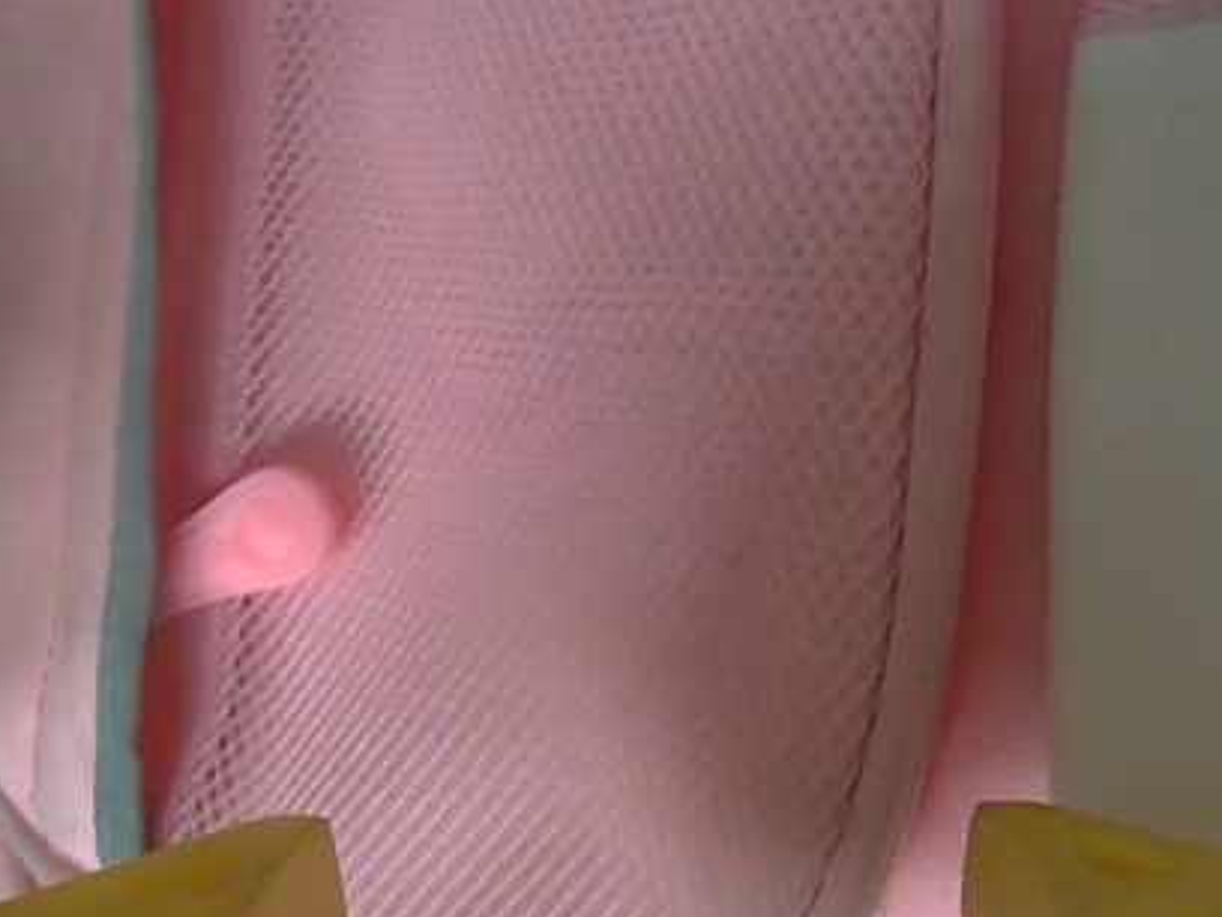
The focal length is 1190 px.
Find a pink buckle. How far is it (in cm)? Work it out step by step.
Position in the image: (268, 531)
Endpoints: (228, 486), (256, 591)
Apparent size = √((256 - 228)² + (591 - 486)²) = 109 px
Actual size ≈ 1.3 cm
Depth = focal length × actual size / apparent size = 1190 × 1.3 / 109 = 14.2 cm
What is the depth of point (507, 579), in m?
0.124
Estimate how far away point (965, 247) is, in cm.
10.3
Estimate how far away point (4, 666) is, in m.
0.162
